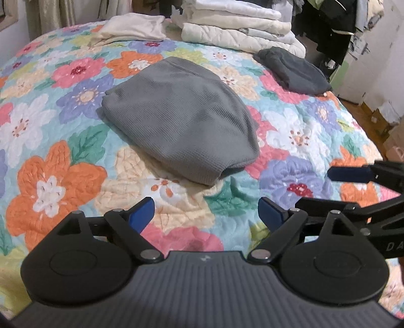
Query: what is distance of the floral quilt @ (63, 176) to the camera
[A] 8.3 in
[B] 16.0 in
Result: A
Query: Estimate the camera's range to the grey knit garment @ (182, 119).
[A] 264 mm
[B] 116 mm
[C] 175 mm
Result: A
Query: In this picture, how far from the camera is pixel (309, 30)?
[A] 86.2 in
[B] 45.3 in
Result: B
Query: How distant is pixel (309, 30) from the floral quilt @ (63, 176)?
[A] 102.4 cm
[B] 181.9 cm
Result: B
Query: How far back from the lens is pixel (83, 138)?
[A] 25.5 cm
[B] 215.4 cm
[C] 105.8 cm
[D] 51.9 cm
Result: A
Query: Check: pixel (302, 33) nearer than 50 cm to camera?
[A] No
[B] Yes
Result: A
